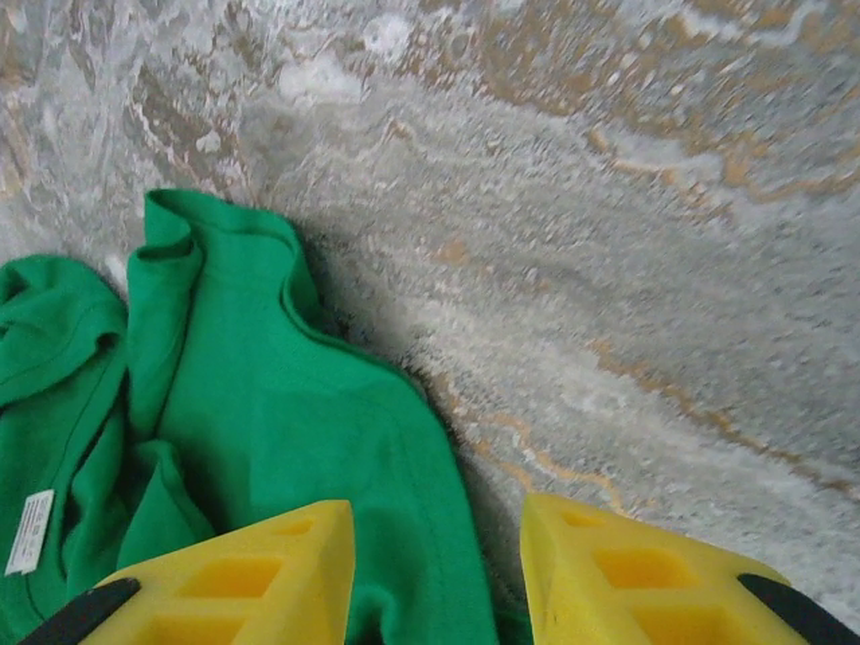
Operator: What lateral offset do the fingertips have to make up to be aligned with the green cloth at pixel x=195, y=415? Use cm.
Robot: Close to 9.7 cm to the left.
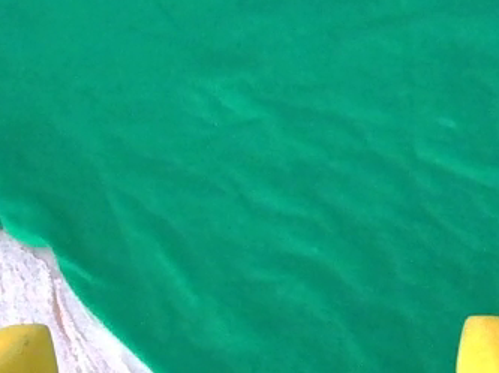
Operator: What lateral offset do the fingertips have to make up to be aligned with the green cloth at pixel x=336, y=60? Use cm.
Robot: Close to 3.7 cm to the right.
